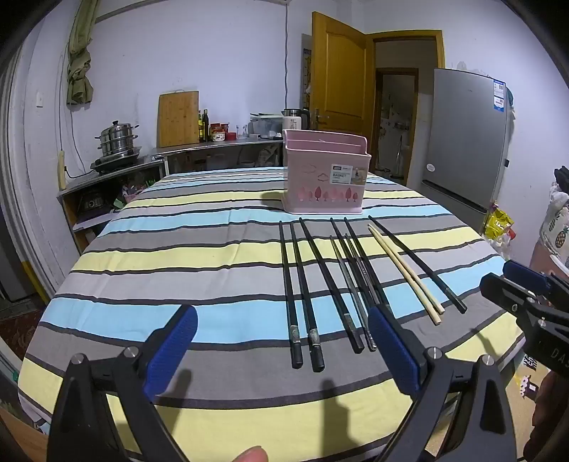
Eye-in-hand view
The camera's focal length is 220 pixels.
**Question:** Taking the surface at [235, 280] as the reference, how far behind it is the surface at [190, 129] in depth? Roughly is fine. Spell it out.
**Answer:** One hundred fourteen centimetres.

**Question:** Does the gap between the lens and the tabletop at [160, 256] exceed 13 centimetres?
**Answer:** Yes.

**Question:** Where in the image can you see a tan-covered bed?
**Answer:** Not in frame.

